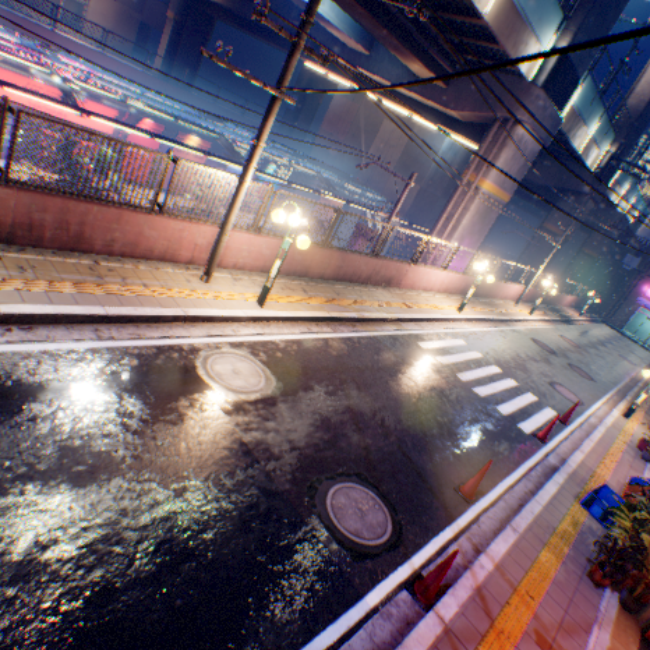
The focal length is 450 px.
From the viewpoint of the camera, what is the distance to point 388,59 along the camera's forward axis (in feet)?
74.7

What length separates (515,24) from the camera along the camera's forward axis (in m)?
15.8

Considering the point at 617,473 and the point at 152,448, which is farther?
the point at 617,473

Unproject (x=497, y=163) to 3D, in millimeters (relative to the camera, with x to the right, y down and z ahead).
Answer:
(7871, -7296, 19607)

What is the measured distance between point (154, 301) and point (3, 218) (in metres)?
2.52

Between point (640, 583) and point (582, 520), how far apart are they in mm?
1799

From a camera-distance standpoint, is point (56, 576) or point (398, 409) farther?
point (398, 409)

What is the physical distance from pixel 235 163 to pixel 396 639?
19466 mm

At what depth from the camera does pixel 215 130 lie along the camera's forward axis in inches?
903

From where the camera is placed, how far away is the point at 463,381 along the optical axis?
12436mm

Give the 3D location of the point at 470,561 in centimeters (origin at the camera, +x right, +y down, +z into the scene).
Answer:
(218, 351, 640)

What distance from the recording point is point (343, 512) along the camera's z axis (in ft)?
20.5

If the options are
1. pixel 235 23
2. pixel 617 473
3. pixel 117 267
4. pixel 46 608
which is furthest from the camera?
pixel 235 23

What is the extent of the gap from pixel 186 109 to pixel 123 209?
741 inches

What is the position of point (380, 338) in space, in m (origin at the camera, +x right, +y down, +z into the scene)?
(1.60, 0.38, 12.43)

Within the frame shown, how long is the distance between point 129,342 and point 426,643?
5.97 m

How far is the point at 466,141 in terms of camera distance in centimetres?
2216

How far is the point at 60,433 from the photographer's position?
217 inches

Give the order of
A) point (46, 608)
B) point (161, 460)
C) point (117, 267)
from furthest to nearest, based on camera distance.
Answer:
point (117, 267), point (161, 460), point (46, 608)

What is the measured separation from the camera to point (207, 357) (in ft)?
26.5

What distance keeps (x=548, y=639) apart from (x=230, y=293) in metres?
8.32

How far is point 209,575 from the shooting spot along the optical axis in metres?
4.74

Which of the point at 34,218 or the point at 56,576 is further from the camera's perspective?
the point at 34,218
